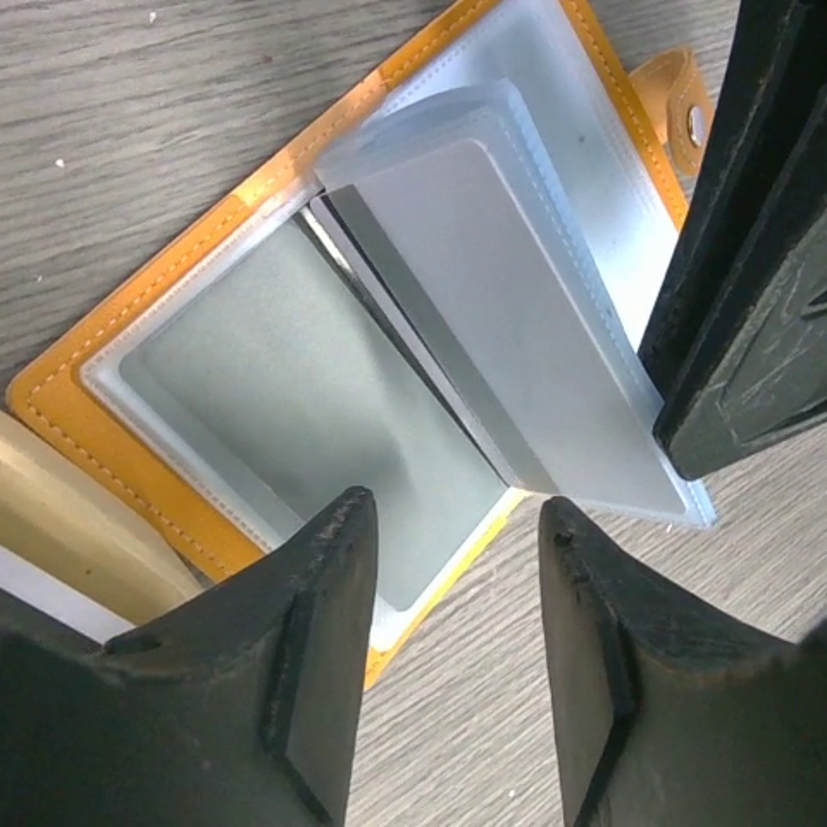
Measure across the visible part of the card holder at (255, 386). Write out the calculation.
Physical size: about 15.4 cm
Edges: (212, 577), (676, 183)
Size in pixels = sqrt((676 - 212)^2 + (577 - 183)^2) = 609 px
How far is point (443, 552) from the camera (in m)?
0.181
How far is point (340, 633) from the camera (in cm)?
10.5
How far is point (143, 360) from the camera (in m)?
0.142
